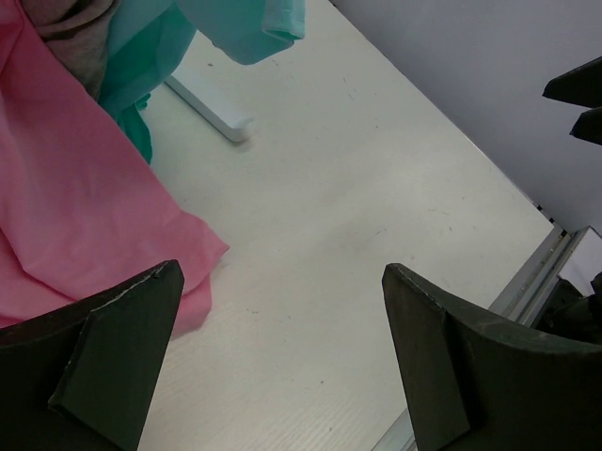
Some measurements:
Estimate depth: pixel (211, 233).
roughly 34.4 cm
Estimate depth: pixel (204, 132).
roughly 43.8 cm
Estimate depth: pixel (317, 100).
roughly 56.5 cm
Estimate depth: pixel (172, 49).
roughly 28.1 cm
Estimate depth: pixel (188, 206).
roughly 37.7 cm
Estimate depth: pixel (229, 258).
roughly 36.4 cm
